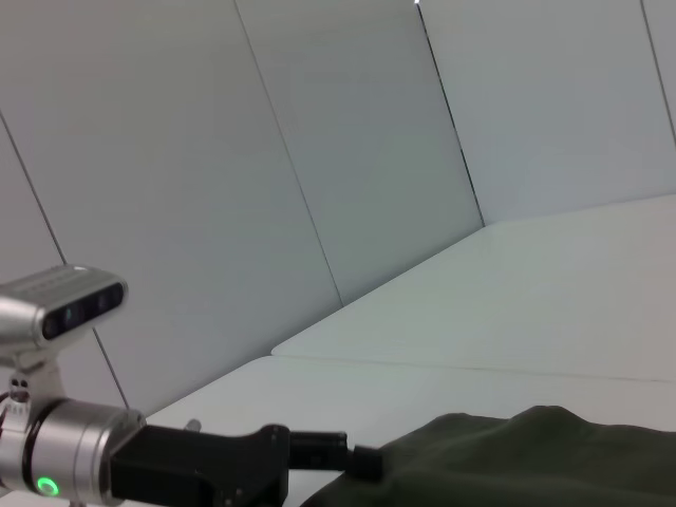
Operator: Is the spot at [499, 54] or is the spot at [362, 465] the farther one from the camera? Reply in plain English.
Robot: Between the spot at [499, 54] and the spot at [362, 465], the one lying at greater depth is the spot at [499, 54].
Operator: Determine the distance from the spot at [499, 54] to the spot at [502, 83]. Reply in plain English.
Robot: Straight-line distance, the spot at [499, 54] to the spot at [502, 83]: 0.053 m.
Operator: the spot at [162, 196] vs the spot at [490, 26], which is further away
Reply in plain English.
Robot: For the spot at [162, 196] versus the spot at [490, 26], the deeper object is the spot at [490, 26].
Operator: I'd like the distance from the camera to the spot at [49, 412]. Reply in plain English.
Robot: The range from the camera to the spot at [49, 412] is 0.405 m.
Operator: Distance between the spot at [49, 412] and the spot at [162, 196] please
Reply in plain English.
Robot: Straight-line distance, the spot at [49, 412] to the spot at [162, 196]: 0.562 m.
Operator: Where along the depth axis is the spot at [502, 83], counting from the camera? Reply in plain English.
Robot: The range from the camera to the spot at [502, 83] is 1.182 m.
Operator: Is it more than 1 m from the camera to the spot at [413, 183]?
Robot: Yes
